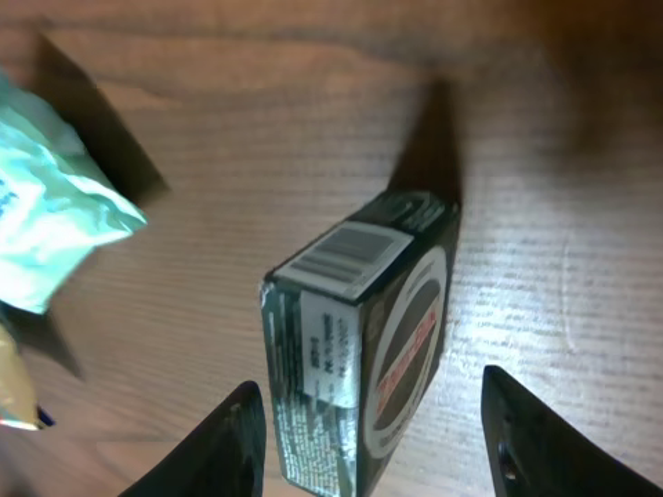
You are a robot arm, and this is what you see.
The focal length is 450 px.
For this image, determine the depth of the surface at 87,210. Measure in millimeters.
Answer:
171 millimeters
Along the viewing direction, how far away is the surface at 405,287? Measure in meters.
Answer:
0.098 meters
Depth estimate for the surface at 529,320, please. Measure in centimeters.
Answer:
13.4 centimeters
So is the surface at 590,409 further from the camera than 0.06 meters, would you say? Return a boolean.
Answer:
True
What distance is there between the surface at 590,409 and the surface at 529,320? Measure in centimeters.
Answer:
3.6 centimeters
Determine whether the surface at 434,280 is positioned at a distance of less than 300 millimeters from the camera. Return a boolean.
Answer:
True
